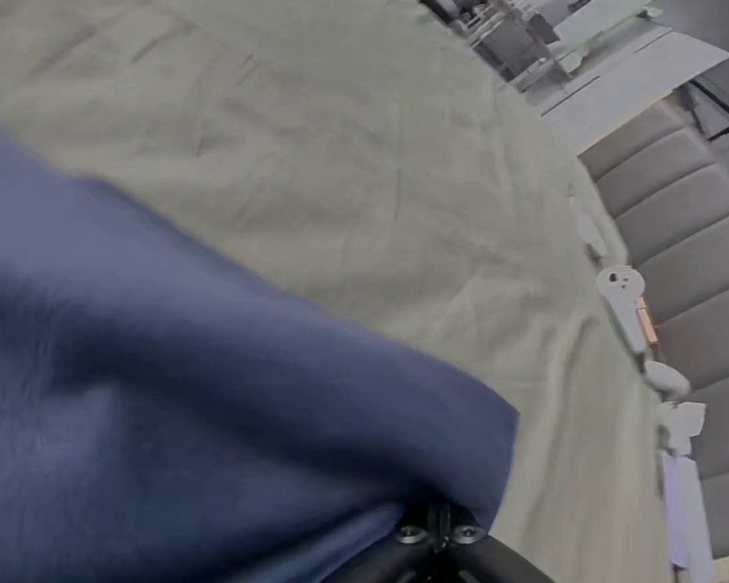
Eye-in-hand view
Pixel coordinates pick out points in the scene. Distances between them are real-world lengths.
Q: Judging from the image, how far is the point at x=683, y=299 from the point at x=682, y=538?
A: roughly 474 mm
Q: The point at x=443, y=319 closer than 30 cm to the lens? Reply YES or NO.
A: YES
